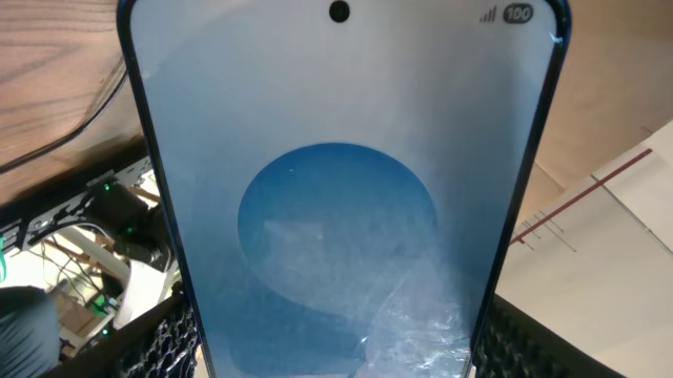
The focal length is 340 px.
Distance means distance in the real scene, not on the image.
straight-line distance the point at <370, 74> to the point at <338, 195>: 25 mm
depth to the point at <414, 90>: 62 mm
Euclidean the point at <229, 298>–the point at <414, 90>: 65 mm
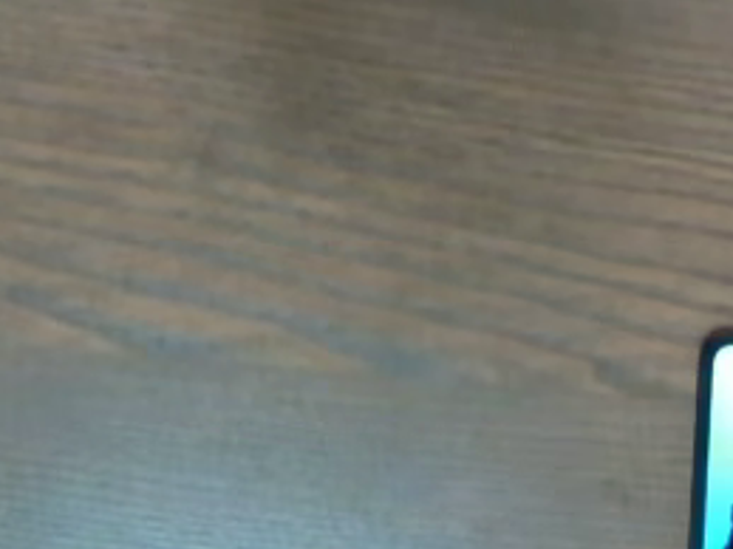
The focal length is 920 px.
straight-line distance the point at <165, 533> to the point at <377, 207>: 135 mm
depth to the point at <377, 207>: 334 mm
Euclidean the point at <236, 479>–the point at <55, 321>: 84 mm
